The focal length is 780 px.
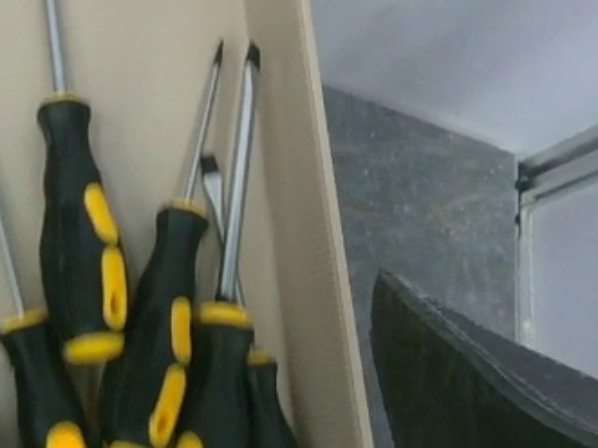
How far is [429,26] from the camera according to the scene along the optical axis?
50.9 cm

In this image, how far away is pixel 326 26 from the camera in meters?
0.514

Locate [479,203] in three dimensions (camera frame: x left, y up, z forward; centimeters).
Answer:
(-13.0, 1.6, 60.3)

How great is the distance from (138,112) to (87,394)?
0.099m

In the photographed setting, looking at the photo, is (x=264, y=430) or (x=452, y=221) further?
(x=452, y=221)

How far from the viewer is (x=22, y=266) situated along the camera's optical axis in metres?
0.232

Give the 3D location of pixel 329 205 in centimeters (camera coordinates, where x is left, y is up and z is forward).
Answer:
(-0.9, 0.6, 25.0)

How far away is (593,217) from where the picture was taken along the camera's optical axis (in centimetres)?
62.2

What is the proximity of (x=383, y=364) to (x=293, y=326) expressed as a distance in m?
0.120

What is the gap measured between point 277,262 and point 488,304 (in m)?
0.339

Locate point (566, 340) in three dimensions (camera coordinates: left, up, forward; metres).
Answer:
(-0.194, -0.086, 0.616)

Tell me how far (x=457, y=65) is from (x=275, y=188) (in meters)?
0.307

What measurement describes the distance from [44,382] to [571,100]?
46.5cm

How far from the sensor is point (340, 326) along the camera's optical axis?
0.798 feet

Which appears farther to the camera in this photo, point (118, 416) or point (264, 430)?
point (264, 430)

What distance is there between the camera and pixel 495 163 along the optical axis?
0.623 metres

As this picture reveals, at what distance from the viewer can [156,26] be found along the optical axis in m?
0.281

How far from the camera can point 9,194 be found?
0.237m

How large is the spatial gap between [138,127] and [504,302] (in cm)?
38.9

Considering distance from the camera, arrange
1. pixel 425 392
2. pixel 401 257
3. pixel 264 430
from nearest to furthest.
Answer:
pixel 425 392 < pixel 264 430 < pixel 401 257

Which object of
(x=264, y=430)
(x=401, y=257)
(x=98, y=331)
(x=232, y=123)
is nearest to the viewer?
(x=98, y=331)

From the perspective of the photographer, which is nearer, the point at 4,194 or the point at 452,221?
the point at 4,194

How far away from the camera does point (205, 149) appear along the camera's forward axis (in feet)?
0.906
